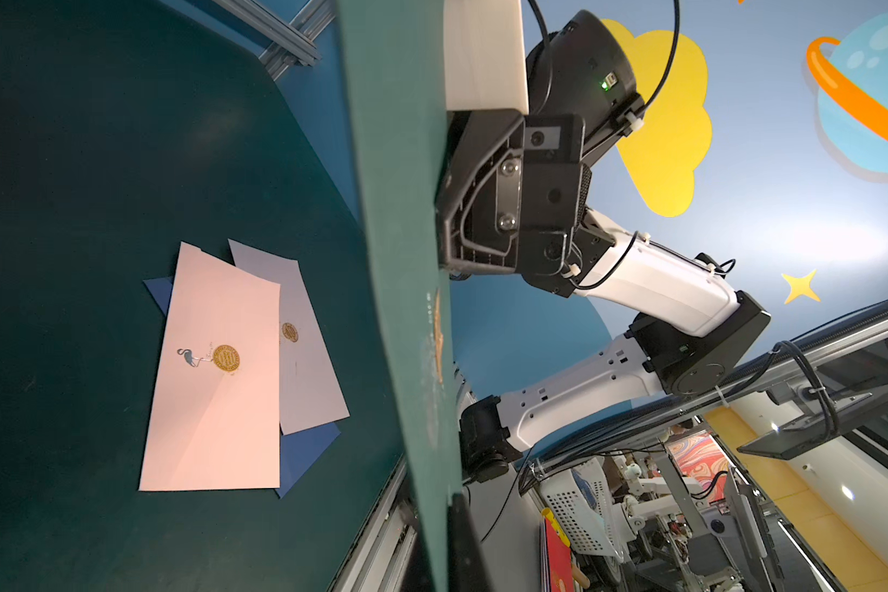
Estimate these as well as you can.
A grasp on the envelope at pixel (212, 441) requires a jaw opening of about 10.6 centimeters.
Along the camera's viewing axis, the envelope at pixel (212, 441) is 30.0 centimeters out.
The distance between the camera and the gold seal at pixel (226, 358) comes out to 34.5 centimeters.
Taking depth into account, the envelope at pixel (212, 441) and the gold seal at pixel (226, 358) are 7.4 centimeters apart.
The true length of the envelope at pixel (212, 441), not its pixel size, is 21.1 centimeters.
